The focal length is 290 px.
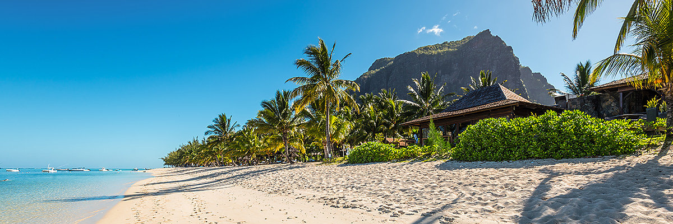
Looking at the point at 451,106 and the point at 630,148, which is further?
the point at 451,106

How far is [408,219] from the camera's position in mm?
4230

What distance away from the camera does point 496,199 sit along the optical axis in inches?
179

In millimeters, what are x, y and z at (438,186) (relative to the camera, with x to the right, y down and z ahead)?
(2132, 1548, 6023)

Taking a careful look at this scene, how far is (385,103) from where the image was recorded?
27562mm

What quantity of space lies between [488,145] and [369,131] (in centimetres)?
1735

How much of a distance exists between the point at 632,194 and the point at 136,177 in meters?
38.0

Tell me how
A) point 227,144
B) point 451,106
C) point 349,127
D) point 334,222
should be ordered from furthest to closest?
point 227,144
point 349,127
point 451,106
point 334,222

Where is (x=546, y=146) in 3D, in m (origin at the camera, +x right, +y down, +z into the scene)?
(5.69, 0.93, 7.83)

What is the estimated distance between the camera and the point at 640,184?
428 cm

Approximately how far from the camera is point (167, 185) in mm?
16828

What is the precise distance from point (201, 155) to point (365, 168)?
53.7 meters

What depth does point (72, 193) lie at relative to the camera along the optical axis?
13.7m

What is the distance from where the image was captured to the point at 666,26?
6555mm

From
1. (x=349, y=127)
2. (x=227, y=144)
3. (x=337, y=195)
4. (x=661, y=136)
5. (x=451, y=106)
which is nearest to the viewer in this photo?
(x=337, y=195)

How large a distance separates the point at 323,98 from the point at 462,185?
1324 centimetres

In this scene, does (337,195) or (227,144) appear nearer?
(337,195)

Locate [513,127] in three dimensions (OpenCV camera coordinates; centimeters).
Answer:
(534, 47, 872)

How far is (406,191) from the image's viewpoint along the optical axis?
5992 mm

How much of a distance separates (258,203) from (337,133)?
16.4 meters

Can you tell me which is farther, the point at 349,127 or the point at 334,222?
the point at 349,127

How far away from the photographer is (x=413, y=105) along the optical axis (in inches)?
1021

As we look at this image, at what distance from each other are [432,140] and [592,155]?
677 centimetres
